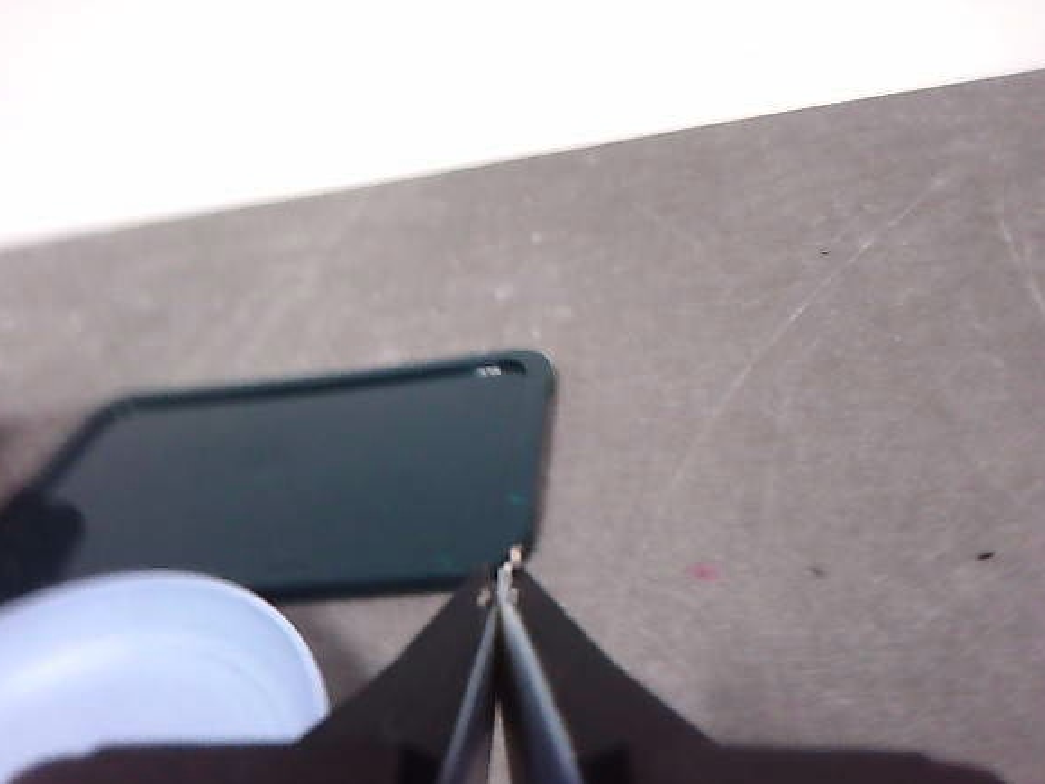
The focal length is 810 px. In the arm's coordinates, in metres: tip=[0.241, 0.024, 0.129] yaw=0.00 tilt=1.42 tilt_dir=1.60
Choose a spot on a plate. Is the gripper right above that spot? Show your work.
Plate: at (87, 667)
Spot straight below the gripper: below the image
Offset right in the image ≈ -0.178 m
Offset up in the image ≈ 0.129 m
Image right, in the arm's axes = (cos(yaw), sin(yaw)) = (cos(0.00), sin(0.00)) = (1.000, 0.000)
Image up, in the arm's axes = (-sin(yaw), cos(yaw)) = (0.000, 1.000)
Move = offset right × image right + offset up × image up = -0.178 × (1.000, 0.000) + 0.129 × (0.000, 1.000) = (-0.178, 0.129) m
Goal = tip + move = (0.241, 0.024) + (-0.178, 0.129) = (0.063, 0.153) m
Distance to move = √((-0.178)² + 0.129²) = 0.220 m
Lined up (within 0.02 m)? 0.220 ≥ 0.02, so no
